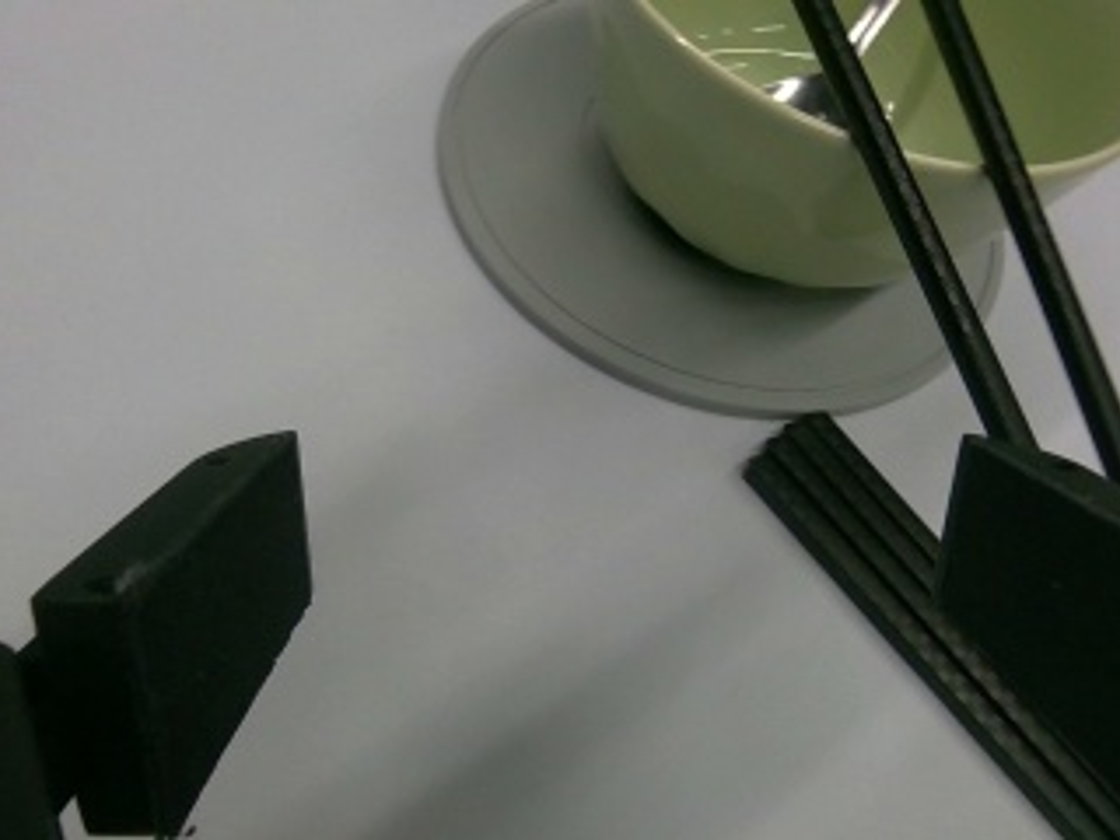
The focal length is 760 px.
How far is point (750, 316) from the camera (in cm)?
18.5
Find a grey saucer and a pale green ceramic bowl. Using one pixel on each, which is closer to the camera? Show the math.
Grey saucer: at (733, 341), depth ≈ 18.0 cm
Pale green ceramic bowl: at (750, 173), depth ≈ 13.8 cm
Compare the depths: 13.8 < 18.0
Answer: pale green ceramic bowl
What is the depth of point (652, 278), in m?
0.185
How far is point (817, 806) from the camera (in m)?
0.140
